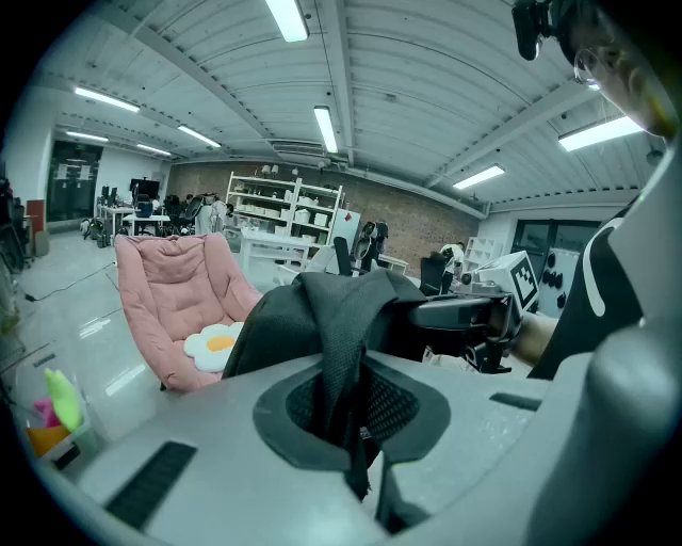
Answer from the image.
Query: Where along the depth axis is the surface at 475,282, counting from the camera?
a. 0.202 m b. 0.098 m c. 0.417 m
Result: a. 0.202 m
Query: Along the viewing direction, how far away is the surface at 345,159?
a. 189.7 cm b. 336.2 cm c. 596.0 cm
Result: b. 336.2 cm
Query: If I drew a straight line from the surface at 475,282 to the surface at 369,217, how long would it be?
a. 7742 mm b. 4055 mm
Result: b. 4055 mm
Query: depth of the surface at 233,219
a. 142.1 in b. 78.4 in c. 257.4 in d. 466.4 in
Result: a. 142.1 in
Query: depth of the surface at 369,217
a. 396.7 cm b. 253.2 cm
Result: a. 396.7 cm
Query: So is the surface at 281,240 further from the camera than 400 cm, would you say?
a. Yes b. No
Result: b. No
